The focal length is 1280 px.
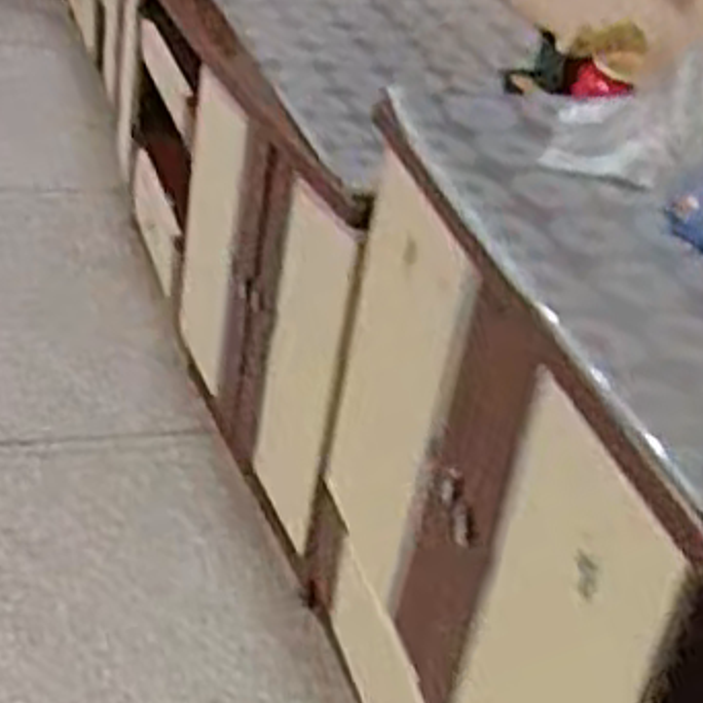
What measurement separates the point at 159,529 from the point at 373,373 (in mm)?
508

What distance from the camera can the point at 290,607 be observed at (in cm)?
171.5

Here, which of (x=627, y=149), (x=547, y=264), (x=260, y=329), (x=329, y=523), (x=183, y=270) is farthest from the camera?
(x=183, y=270)

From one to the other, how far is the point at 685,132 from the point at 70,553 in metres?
1.018

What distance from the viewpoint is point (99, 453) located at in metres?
1.927

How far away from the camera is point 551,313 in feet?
3.189

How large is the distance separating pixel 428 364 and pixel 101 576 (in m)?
0.621

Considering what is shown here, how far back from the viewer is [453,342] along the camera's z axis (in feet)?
4.269

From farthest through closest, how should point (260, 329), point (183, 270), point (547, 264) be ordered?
1. point (183, 270)
2. point (260, 329)
3. point (547, 264)

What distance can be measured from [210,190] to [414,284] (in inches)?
25.60

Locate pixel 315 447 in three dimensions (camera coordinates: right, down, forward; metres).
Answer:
(-0.047, 0.124, 1.660)

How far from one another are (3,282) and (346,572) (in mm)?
1075

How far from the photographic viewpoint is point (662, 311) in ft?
3.345

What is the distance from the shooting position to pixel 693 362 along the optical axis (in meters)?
0.967

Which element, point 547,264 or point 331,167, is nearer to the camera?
point 547,264

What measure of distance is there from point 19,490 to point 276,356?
42.4cm

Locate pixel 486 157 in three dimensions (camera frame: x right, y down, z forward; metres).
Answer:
(0.126, -0.181, 1.194)

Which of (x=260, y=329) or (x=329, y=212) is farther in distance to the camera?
(x=260, y=329)

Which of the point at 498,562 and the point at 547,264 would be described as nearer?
the point at 547,264

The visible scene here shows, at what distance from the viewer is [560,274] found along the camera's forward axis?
1044mm

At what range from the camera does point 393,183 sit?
134.8cm

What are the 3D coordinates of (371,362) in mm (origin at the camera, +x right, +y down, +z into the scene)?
(23, 13, 1483)

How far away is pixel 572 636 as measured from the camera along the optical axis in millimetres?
1273
